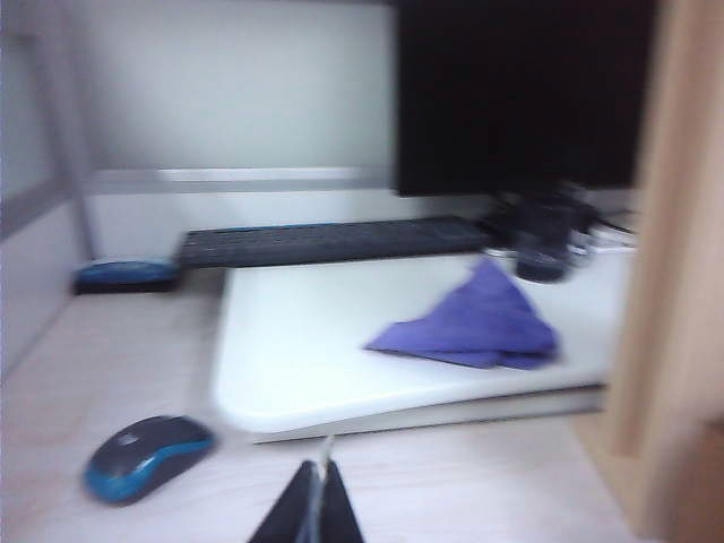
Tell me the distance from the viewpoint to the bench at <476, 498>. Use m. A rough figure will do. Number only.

0.39

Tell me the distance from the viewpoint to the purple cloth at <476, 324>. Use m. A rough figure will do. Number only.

0.47

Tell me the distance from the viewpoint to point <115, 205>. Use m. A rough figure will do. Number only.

0.76

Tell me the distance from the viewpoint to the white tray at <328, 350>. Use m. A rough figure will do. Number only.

0.48

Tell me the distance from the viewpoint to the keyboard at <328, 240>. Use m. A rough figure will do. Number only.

0.73

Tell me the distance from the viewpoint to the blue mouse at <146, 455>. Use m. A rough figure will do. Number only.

0.37

